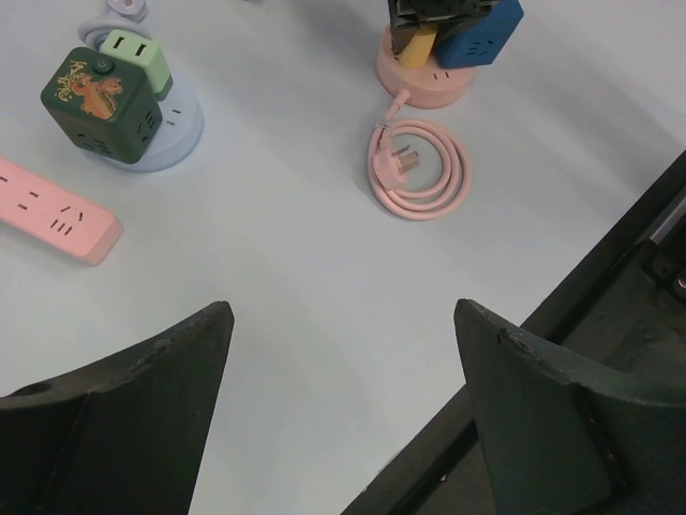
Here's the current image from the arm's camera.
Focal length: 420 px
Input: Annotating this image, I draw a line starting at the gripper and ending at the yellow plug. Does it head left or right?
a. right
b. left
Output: a
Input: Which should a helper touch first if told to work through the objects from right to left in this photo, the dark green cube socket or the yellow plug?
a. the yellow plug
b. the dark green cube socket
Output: a
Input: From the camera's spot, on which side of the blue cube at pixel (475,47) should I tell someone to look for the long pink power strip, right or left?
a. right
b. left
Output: b
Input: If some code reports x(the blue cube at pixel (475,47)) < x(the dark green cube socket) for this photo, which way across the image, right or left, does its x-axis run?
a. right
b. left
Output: b
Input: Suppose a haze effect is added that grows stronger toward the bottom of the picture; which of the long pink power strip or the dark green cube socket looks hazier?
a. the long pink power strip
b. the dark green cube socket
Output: a
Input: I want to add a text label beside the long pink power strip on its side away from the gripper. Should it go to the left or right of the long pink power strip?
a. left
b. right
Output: a
